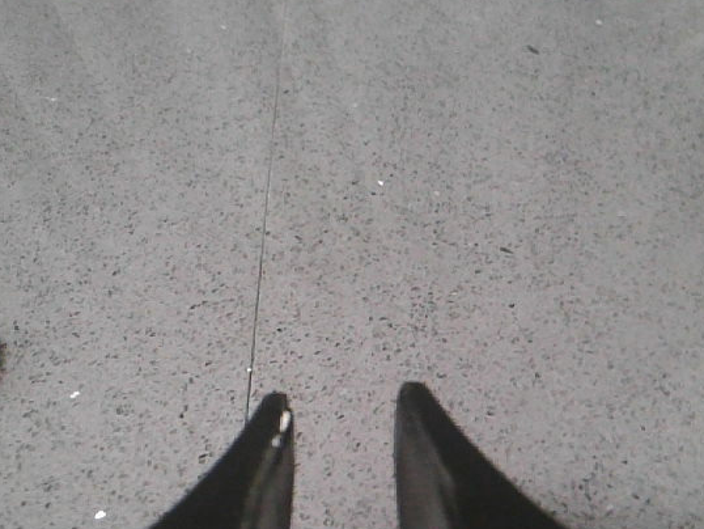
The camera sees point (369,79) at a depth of 42.3 cm.
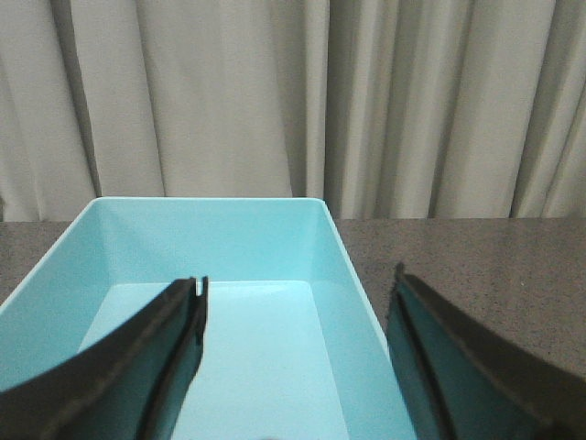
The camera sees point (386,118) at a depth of 69.2 cm.
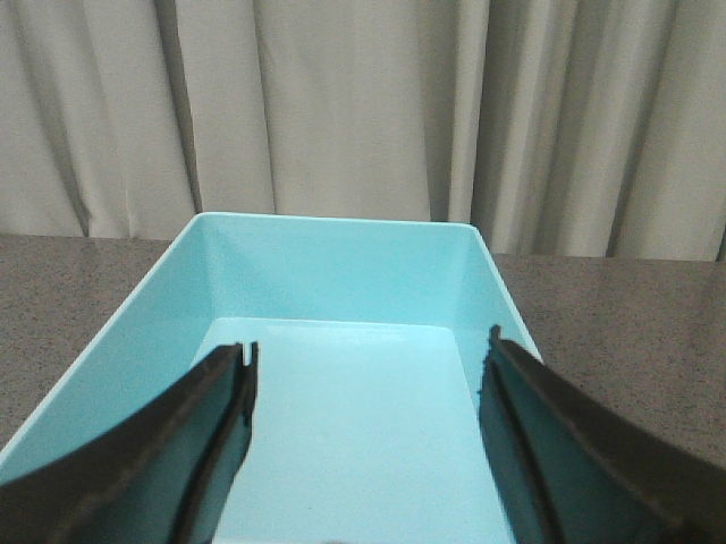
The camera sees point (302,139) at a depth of 64.5 cm.
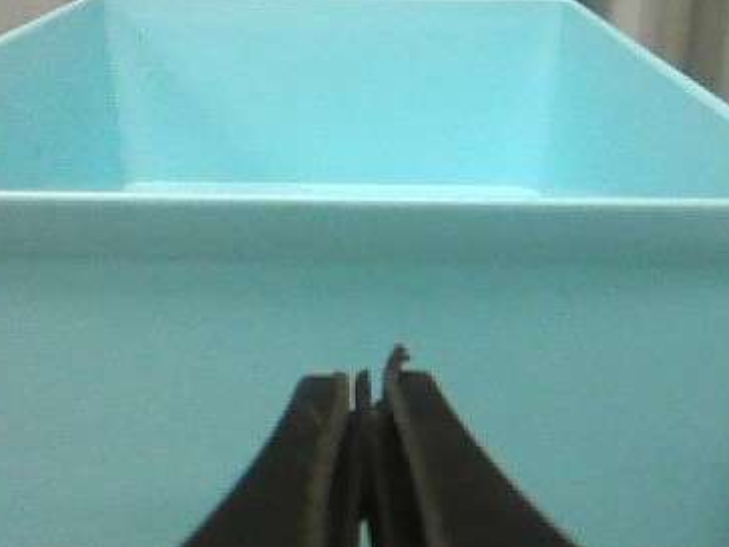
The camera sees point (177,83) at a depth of 49.8 cm.
